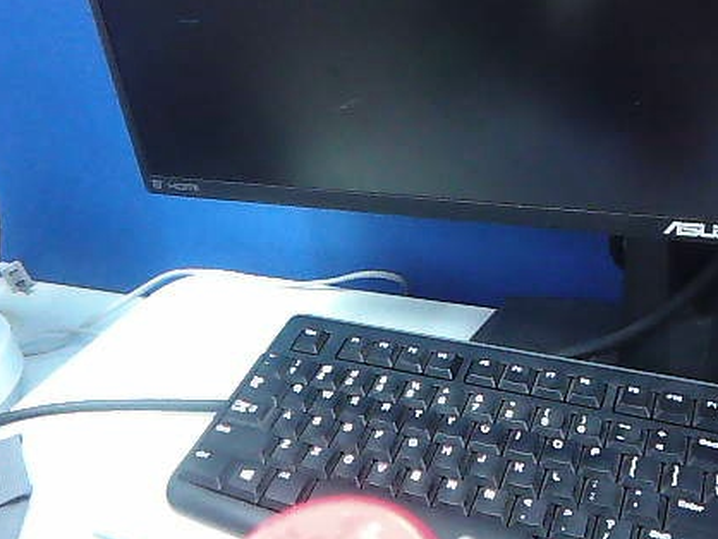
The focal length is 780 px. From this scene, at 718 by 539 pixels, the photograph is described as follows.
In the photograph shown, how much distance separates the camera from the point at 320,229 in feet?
2.002

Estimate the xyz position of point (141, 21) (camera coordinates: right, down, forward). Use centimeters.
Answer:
(-11.1, -12.7, 40.9)

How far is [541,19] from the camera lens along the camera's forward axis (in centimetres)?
32.3

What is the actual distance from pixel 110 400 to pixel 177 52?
0.741ft

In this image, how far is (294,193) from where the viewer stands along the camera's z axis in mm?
430

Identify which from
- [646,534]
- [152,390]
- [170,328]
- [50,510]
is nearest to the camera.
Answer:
[646,534]

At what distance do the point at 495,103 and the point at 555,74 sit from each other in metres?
0.031

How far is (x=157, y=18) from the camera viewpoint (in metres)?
0.404

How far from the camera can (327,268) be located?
0.629 metres

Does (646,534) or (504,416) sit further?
(504,416)

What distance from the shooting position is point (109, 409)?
50.5cm

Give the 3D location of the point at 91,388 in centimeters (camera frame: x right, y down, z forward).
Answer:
(-17.6, 7.9, 53.0)

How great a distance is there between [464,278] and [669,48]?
0.951ft

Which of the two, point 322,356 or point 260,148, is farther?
point 322,356

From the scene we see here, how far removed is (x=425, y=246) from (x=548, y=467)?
0.233 meters

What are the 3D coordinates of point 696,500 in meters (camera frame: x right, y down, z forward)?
(0.154, 0.106, 0.350)

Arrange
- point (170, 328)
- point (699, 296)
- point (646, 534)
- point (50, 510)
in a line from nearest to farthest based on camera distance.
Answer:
point (646, 534)
point (699, 296)
point (50, 510)
point (170, 328)

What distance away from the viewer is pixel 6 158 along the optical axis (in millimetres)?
719

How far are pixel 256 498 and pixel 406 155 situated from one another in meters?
0.190

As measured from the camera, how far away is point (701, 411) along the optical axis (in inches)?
15.33

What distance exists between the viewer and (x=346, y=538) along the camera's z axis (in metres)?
0.098

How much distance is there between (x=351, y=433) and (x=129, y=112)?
21.6 cm
